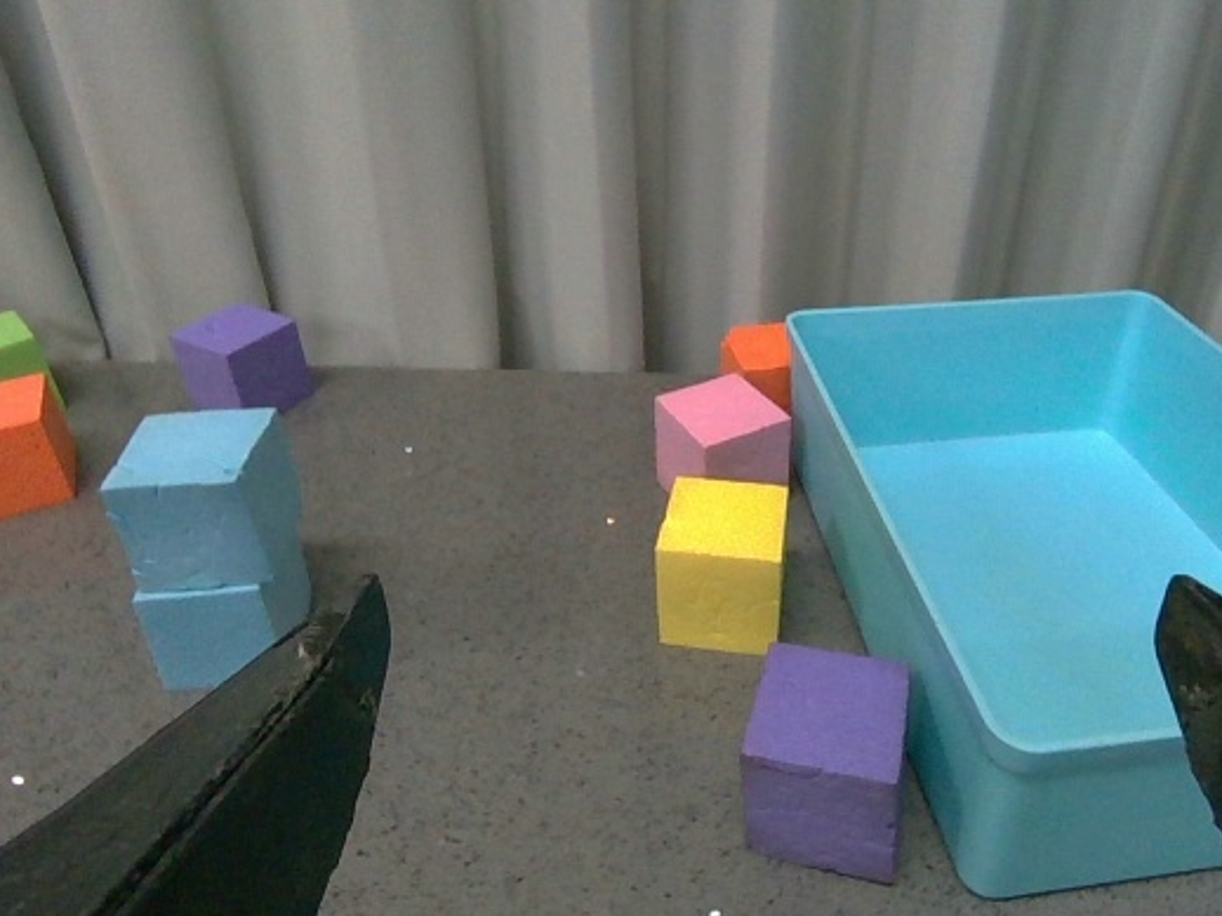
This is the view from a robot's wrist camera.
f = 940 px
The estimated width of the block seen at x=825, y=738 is 6 cm.
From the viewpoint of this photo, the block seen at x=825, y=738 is 35 cm away.
